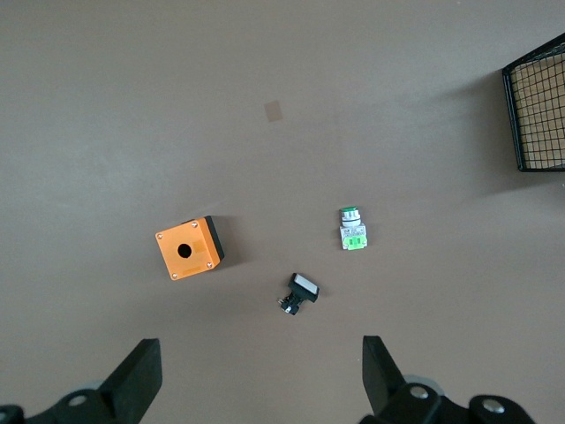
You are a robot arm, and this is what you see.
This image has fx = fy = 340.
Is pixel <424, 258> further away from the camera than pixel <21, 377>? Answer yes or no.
No.
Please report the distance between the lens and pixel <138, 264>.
~58.4 centimetres.
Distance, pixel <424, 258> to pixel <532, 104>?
~26.6 centimetres.
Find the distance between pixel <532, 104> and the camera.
~47.8 centimetres.
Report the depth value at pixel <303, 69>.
~52.0 centimetres.
